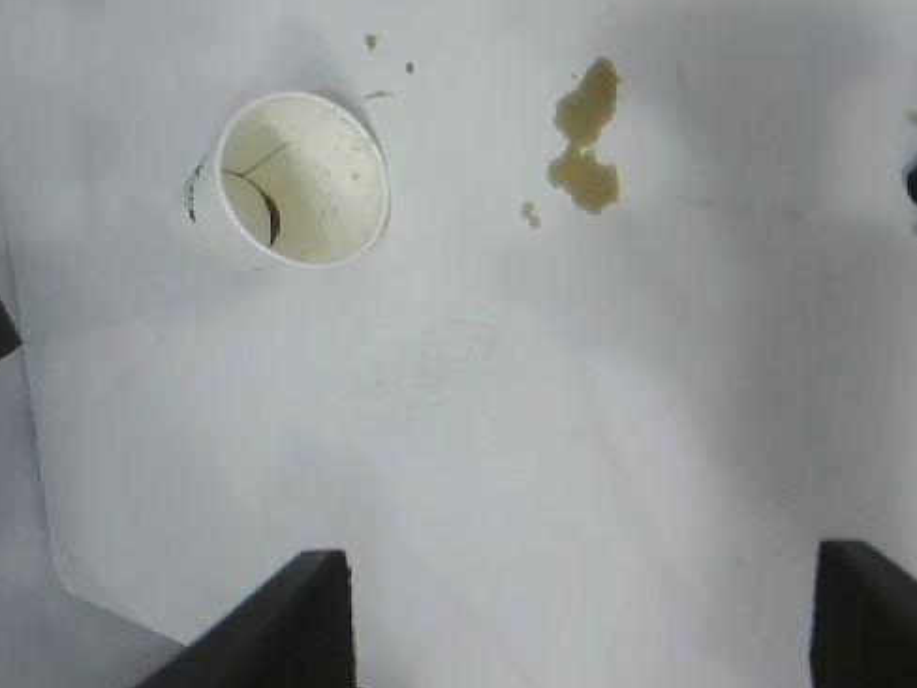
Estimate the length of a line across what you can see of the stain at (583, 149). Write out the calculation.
Physical size ≈ 5.5 cm
Opposite edges: (583, 209), (585, 74)
Size in the image = √((585 − 583)² + (209 − 74)²) = 135 px
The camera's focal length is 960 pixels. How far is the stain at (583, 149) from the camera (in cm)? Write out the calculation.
Distance = focal length × physical size ÷ size in the image = 960 × 5.5 ÷ 135 = 39.1 cm
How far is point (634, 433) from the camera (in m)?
0.405
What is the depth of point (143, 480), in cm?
66.9
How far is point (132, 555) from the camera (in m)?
0.690
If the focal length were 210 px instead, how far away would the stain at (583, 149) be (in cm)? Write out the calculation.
Distance = focal length × physical size ÷ size in the image = 210 × 5.5 ÷ 135 = 8.6 cm
